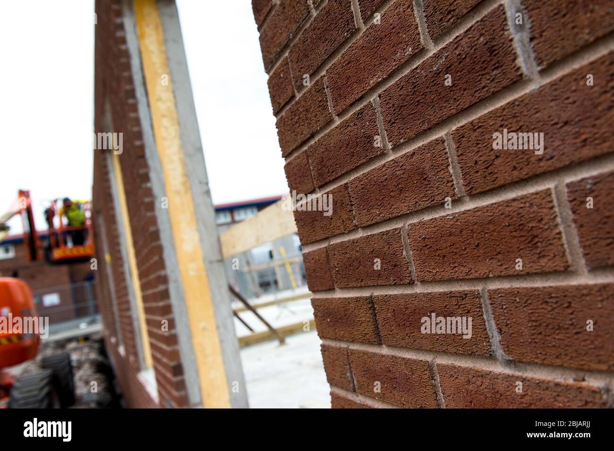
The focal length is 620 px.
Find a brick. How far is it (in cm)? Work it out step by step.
Location: (506, 390)
Edges: (439, 384), (604, 399)
Apparent size = √((604 - 439)² + (399 - 384)²) = 166 px
True size ≈ 15.5 cm
Depth = focal length × true size / apparent size = 620 × 15.5 / 166 = 57.9 cm
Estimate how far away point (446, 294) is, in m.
0.592
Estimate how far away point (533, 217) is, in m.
0.570
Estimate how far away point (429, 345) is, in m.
0.600
